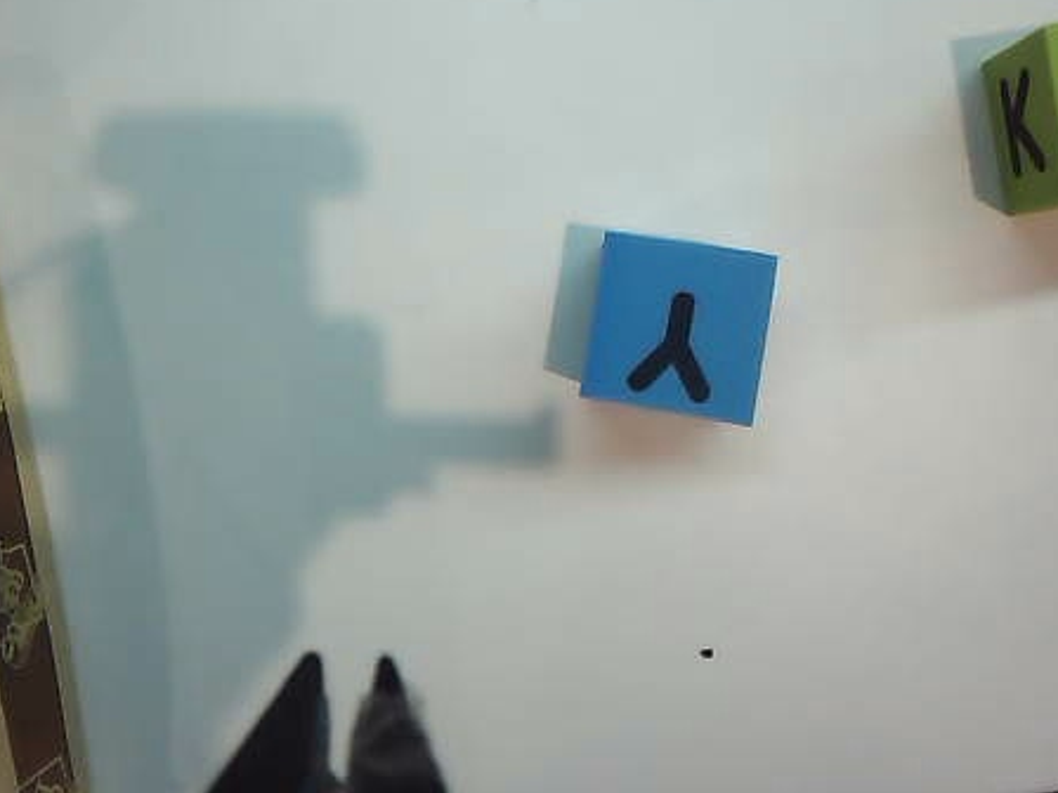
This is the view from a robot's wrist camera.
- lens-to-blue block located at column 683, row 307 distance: 311 millimeters
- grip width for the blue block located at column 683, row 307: 48 millimeters
